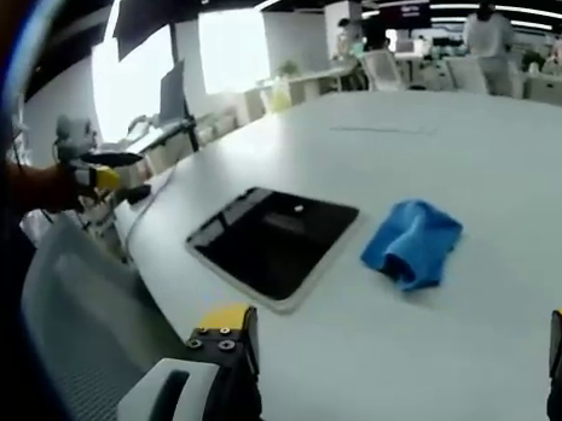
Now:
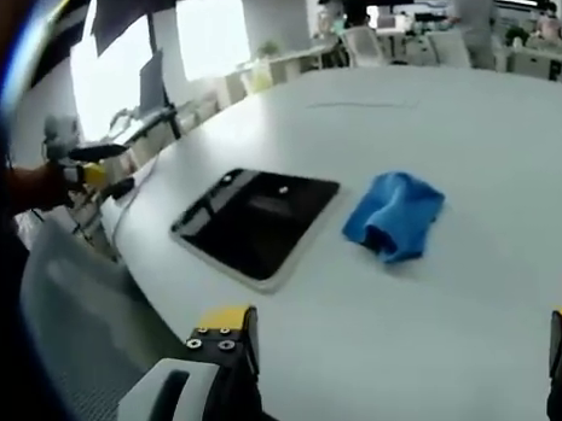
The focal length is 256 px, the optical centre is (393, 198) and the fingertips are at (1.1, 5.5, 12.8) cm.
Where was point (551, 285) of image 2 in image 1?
[561, 305]
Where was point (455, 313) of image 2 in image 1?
[469, 340]
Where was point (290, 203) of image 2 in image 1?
[305, 222]
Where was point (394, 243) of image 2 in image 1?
[413, 271]
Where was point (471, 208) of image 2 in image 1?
[489, 237]
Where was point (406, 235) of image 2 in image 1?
[425, 264]
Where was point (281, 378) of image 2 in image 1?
[290, 395]
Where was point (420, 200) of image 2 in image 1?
[439, 229]
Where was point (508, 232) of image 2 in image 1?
[523, 261]
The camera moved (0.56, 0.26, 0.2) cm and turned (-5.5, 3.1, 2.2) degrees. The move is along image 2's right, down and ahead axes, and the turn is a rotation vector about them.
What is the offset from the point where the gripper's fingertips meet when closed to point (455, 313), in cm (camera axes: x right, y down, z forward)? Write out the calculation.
Match in image 1: (469, 340)
Lens distortion: too large to triangulate
Depth ≈ 17.6 cm
Right of the camera ≈ 4.7 cm
Down from the camera ≈ 8.7 cm
From the fingertips = (right, down, depth) - fingertips = (4.7, 8.7, 17.6) - (1.1, 5.5, 12.8) = (3.6, 3.2, 4.8) cm
If I closed now, would that point be between the fingertips? no
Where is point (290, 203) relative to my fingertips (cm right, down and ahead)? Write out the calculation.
Match in image 1: (305, 222)
Lens distortion: small
Without the rotation = (305, 222) rotated by (5.5, -3.1, -2.2) degrees = (290, 201)
Parallax in y = 201 - 203 = -2 px, too small to triangulate
Depth ≈ 29.0 cm
Right of the camera ≈ -12.3 cm
Down from the camera ≈ 0.6 cm
From the fingertips = (right, down, depth) - fingertips = (-12.3, 0.6, 29.0) - (1.1, 5.5, 12.8) = (-13.4, -4.9, 16.2) cm
If I closed now, would that point be between the fingertips? no
